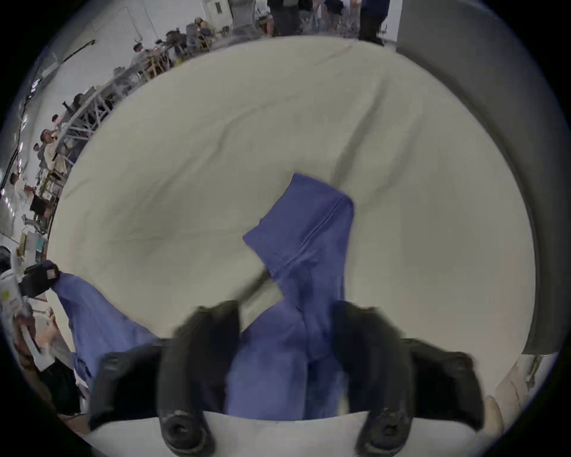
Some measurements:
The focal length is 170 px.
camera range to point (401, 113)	199 mm
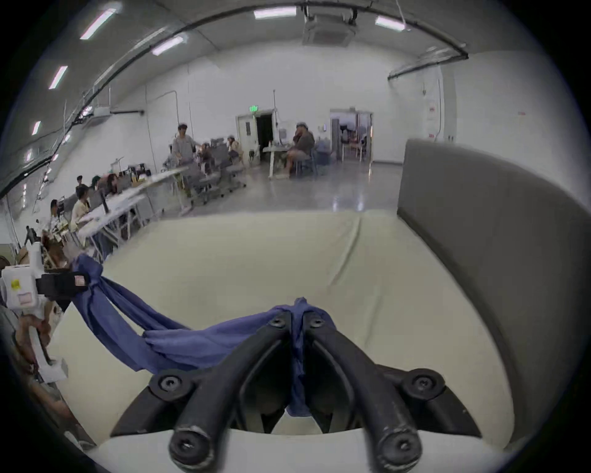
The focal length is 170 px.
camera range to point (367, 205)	2472 mm
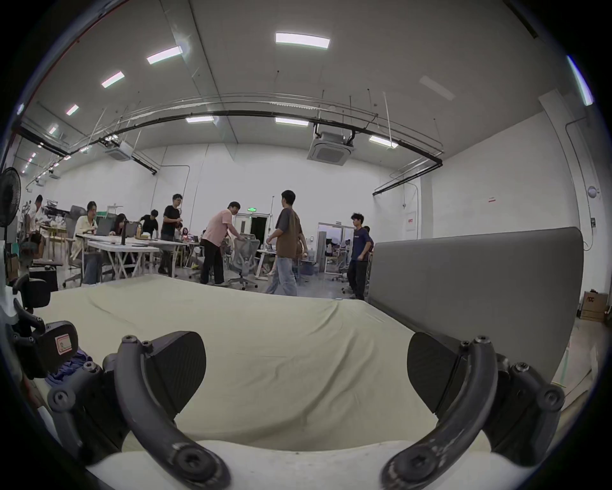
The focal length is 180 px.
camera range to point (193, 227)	6670 mm
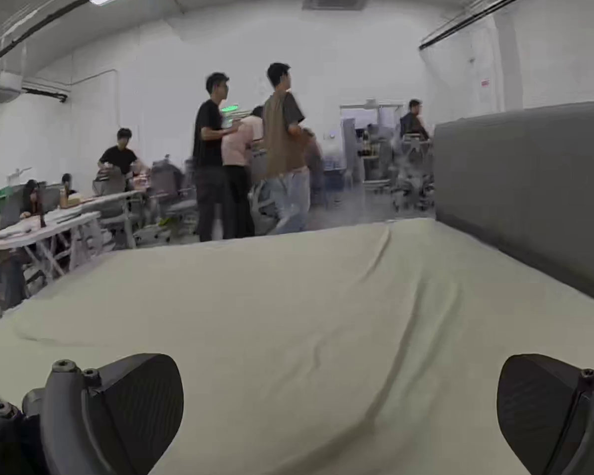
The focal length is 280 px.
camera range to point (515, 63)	4960 mm
